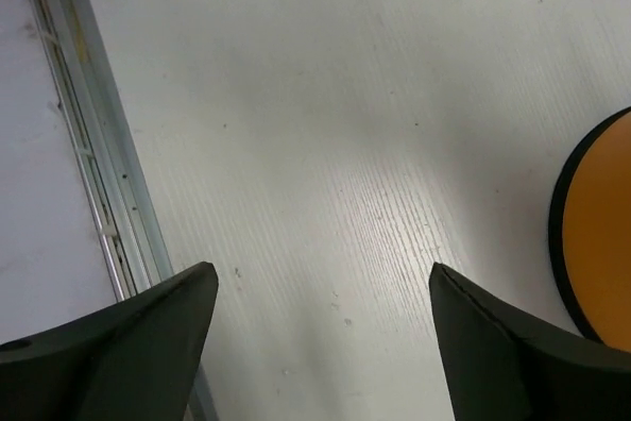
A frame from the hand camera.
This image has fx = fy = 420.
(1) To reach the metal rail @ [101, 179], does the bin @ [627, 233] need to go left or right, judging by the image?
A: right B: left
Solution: B: left
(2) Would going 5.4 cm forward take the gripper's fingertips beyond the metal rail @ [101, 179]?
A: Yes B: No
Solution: B: No
